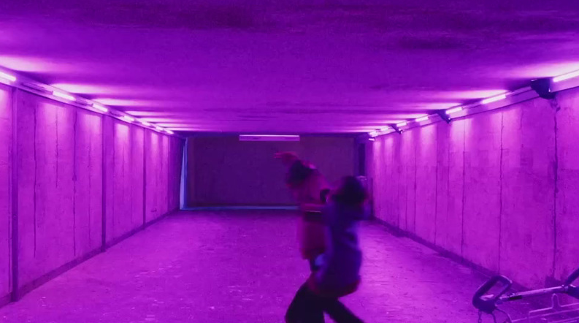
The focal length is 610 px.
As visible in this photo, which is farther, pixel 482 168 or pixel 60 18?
pixel 482 168

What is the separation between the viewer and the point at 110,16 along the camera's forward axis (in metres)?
4.91

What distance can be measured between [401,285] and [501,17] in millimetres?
5426

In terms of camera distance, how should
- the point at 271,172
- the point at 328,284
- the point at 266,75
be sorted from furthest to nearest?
the point at 271,172, the point at 266,75, the point at 328,284

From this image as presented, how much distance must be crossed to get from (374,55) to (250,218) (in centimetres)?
1467

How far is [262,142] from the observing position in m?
26.9

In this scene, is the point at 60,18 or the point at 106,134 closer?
the point at 60,18

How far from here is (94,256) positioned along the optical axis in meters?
12.1

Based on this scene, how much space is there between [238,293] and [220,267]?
235 cm

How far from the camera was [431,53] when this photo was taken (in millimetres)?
6518

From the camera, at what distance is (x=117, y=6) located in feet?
15.1

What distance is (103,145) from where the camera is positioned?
1291 centimetres

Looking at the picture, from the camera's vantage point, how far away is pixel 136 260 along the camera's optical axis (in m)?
11.7

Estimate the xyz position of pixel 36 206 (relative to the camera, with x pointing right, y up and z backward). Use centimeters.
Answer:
(-378, -68, -899)

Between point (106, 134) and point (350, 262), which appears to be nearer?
point (350, 262)

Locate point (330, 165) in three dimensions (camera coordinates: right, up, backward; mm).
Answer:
(1805, -202, -27037)

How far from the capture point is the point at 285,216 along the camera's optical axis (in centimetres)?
2157

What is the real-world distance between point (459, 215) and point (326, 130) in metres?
8.67

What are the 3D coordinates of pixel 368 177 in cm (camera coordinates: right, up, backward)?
(305, -63, -2362)

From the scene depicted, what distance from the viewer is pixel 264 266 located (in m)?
11.0

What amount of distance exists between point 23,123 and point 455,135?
26.9 feet

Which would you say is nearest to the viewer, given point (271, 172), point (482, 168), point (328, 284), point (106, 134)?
point (328, 284)

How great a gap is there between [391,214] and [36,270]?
1219cm
